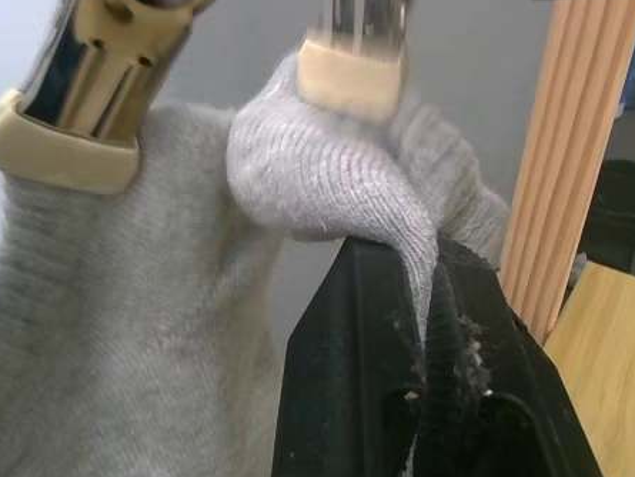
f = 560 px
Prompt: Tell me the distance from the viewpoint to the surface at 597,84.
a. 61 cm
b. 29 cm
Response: b.

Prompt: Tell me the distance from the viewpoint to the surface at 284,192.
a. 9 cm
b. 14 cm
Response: a.

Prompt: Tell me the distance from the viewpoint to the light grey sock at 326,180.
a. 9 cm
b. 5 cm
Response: a.

